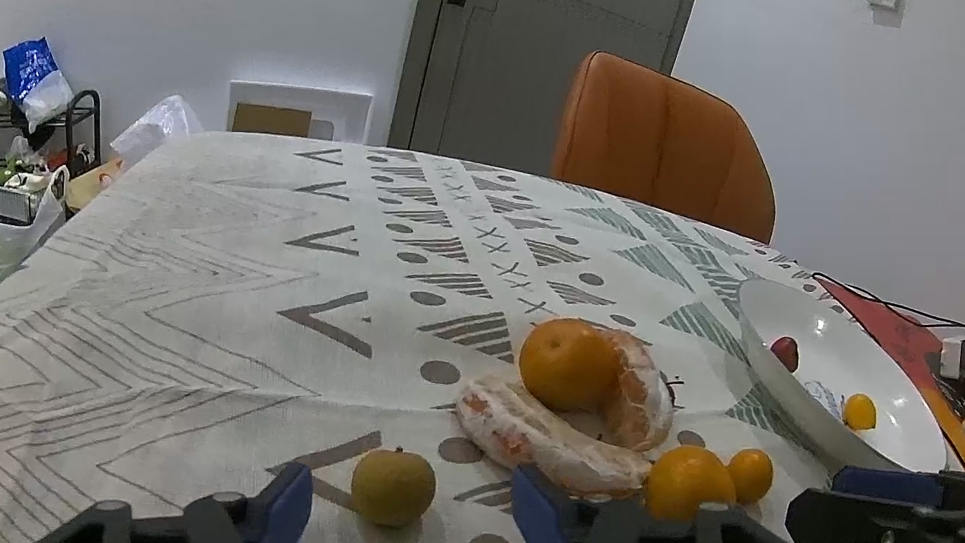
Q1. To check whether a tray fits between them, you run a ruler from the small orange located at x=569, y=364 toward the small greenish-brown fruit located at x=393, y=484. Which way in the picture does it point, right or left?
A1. left

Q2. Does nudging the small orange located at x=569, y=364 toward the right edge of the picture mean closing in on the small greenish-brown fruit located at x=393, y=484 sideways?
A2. no

